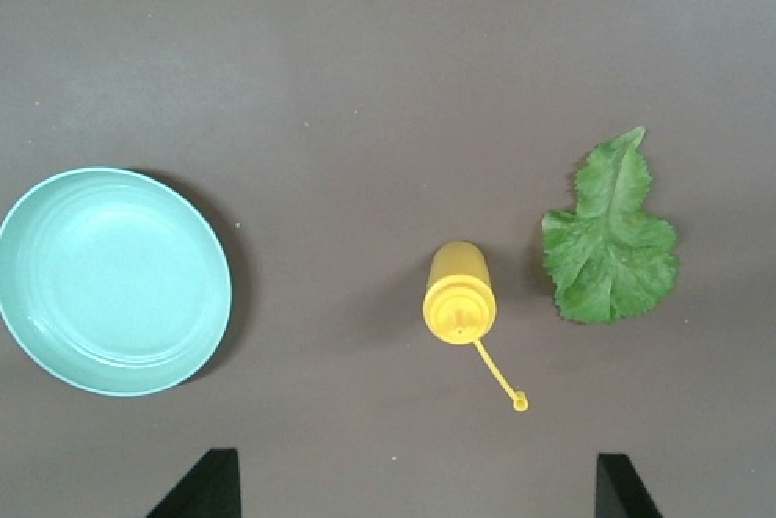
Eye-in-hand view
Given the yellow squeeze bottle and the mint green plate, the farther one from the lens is the mint green plate.
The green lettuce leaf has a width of 9.5 centimetres.
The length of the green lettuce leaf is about 14.2 centimetres.
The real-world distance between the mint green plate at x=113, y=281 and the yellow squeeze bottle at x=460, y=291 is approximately 33.3 centimetres.
